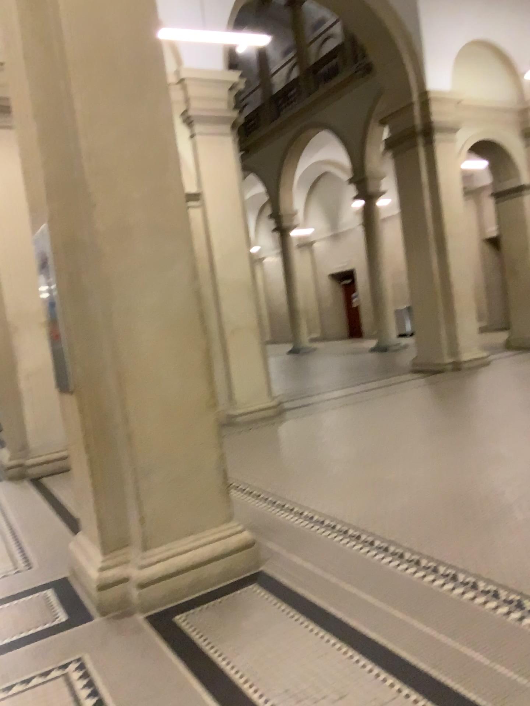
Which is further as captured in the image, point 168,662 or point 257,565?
point 257,565

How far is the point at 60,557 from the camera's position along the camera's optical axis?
3.93 metres

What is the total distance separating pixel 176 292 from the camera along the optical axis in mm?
3254

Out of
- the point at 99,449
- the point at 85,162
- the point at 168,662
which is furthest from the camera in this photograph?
the point at 99,449

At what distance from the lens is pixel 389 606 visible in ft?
8.79

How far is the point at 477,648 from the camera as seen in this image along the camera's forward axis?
7.50ft

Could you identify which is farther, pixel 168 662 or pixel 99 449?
pixel 99 449

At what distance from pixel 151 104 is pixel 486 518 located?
3.11 metres

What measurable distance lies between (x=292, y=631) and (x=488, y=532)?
4.63ft

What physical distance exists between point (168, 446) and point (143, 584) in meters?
0.73

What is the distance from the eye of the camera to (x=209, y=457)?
10.9ft

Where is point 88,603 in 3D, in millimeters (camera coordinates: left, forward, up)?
(944, 3117, -1393)

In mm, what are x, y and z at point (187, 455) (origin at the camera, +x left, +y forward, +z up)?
(428, 3262, -619)

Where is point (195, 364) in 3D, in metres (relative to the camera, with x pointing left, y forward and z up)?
(0.39, 3.30, -0.11)

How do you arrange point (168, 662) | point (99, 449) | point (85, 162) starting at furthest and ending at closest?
point (99, 449)
point (85, 162)
point (168, 662)

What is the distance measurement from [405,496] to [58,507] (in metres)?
2.87

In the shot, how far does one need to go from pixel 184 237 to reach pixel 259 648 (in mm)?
2120

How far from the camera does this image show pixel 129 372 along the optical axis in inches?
123

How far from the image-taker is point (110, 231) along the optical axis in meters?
3.08

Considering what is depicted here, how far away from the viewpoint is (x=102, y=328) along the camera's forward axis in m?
3.17

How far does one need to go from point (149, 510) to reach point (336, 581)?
42.5 inches

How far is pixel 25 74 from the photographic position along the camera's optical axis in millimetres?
3053
